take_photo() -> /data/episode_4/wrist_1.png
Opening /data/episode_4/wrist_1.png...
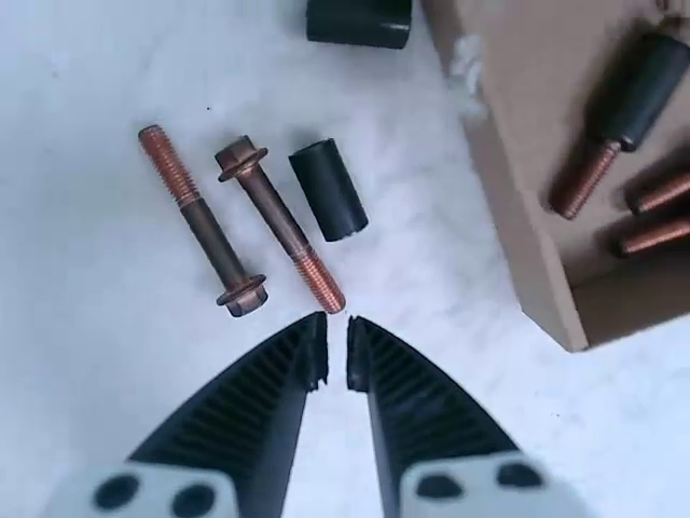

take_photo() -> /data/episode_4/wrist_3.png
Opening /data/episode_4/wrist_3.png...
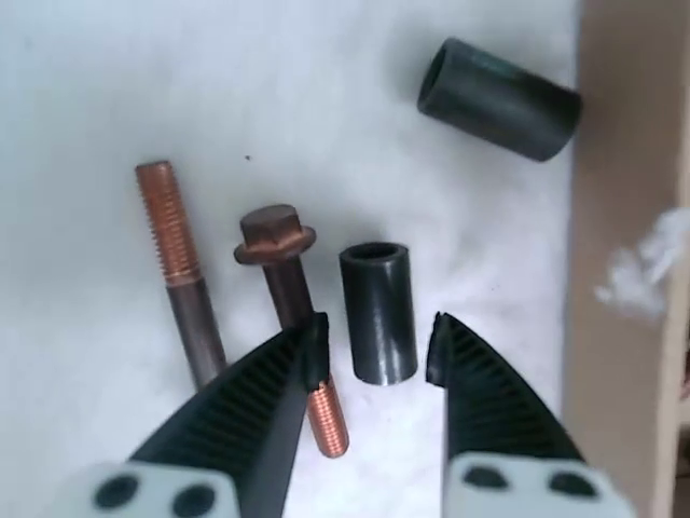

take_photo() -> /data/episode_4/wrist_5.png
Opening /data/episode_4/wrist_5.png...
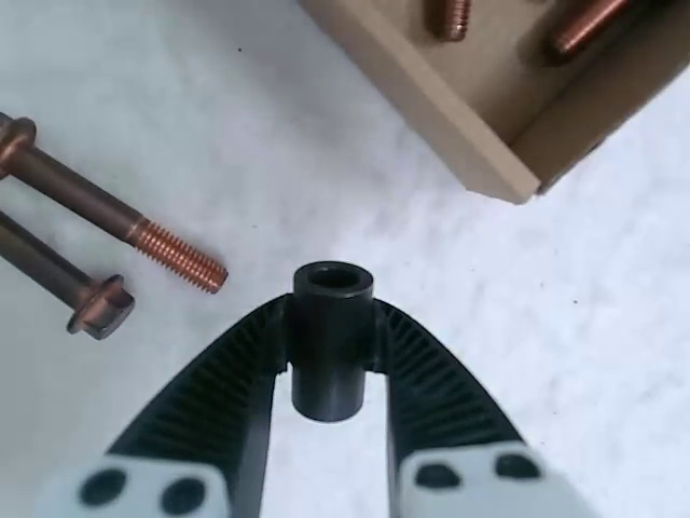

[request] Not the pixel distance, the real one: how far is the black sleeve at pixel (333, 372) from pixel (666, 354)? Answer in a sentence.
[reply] That's roughly 12.3 cm.
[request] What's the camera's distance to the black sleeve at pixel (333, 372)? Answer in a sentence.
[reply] It's roughly 11.5 cm from the lens.
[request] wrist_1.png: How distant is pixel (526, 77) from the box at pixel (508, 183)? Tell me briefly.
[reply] Around 4.9 cm, point to point.
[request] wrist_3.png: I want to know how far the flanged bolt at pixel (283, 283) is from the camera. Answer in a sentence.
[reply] It's roughly 12.1 cm from the lens.
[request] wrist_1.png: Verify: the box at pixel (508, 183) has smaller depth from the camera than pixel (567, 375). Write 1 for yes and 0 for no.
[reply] 1
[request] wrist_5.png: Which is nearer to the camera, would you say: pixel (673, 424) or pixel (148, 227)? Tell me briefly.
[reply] Going with pixel (148, 227).
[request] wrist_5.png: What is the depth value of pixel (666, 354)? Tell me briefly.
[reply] Estimated at 16.6 cm.
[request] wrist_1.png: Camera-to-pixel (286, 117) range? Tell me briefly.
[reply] Depth: 17.8 cm.
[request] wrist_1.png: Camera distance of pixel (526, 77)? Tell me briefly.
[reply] 17.9 cm or so.
